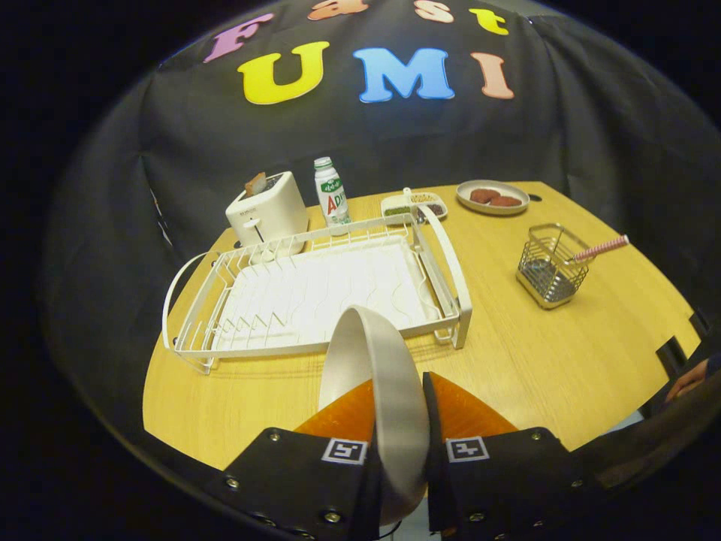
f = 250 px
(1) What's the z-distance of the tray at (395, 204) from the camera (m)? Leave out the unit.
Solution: 0.595
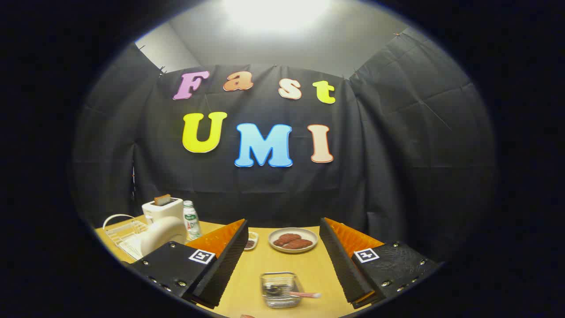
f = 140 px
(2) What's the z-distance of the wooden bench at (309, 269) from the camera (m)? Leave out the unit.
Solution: 0.283
